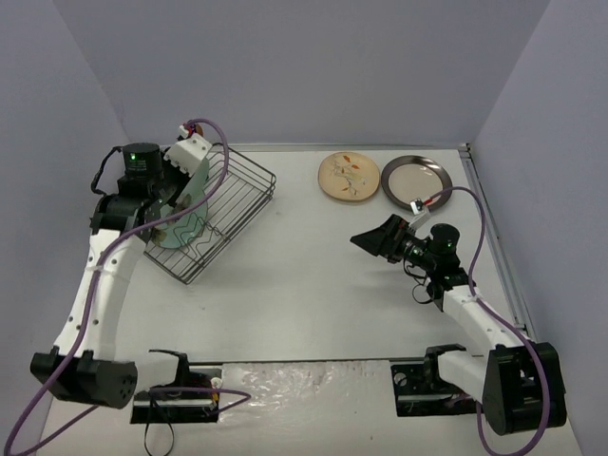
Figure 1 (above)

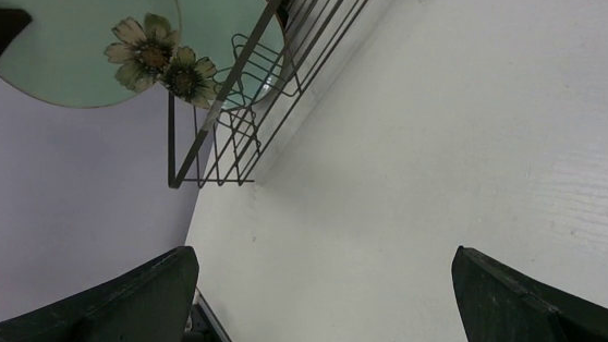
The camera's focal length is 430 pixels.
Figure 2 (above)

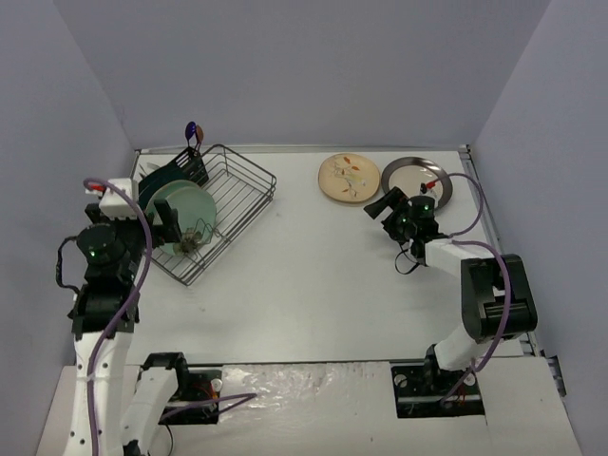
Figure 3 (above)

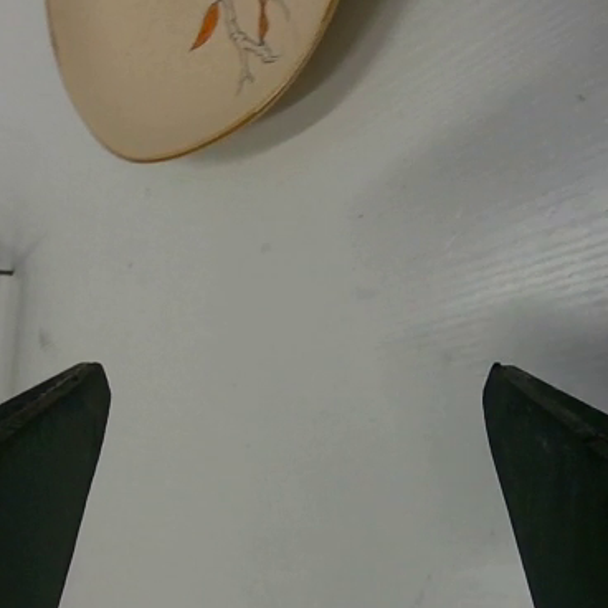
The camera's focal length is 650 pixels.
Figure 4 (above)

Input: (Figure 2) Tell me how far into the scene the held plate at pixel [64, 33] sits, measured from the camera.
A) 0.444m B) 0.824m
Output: A)
